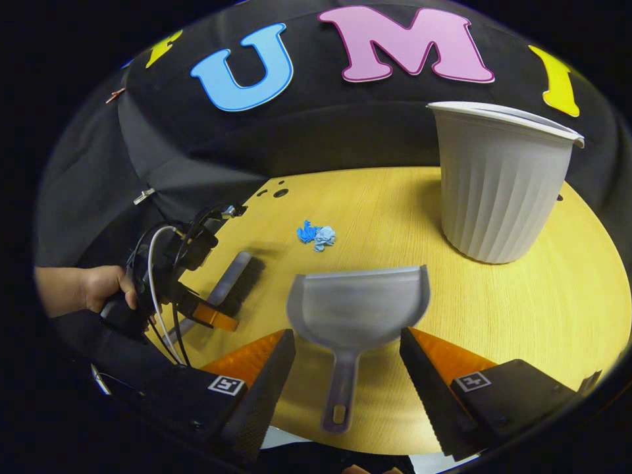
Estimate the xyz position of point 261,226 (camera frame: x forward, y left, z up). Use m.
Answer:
(0.549, 0.148, 0.033)

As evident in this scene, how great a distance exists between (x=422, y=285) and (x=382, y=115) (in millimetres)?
456

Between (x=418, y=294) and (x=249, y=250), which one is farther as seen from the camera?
(x=249, y=250)

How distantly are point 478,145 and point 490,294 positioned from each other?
0.233 meters

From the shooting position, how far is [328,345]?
0.237 meters

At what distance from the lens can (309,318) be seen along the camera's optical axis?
289 mm

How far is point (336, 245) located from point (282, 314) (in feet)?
0.597

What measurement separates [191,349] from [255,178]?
693 mm

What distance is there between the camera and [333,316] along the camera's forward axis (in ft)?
0.919

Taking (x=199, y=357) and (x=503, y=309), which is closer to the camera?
(x=503, y=309)

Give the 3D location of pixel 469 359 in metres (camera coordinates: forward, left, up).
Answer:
(0.071, -0.079, -0.076)

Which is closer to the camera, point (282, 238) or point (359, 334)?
point (359, 334)

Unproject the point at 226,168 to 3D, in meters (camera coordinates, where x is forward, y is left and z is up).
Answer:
(0.728, 0.354, 0.298)

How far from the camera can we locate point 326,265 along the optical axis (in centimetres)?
37.5

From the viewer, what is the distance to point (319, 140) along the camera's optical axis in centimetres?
55.0

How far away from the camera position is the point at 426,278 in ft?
0.869

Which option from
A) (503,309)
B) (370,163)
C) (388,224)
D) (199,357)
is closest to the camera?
(503,309)

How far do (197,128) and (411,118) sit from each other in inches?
26.89

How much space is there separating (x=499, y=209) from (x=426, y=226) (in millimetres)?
192

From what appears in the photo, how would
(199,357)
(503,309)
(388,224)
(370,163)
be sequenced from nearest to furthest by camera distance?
(503,309) < (199,357) < (388,224) < (370,163)

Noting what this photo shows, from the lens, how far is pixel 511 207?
16.7cm

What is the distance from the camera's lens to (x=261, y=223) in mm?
561

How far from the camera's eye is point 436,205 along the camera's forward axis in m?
0.410
